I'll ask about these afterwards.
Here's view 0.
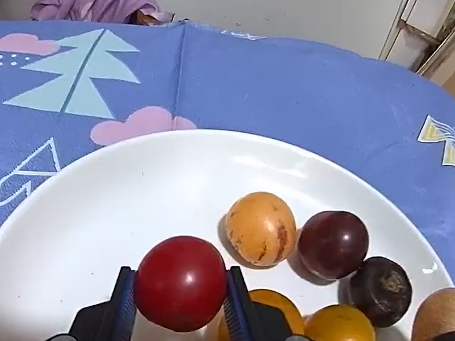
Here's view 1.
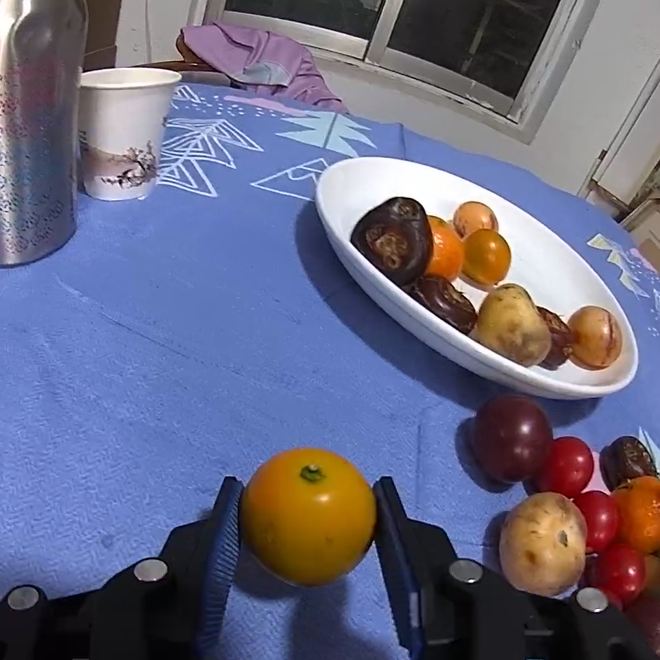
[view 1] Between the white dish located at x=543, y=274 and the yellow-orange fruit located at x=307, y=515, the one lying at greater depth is the white dish.
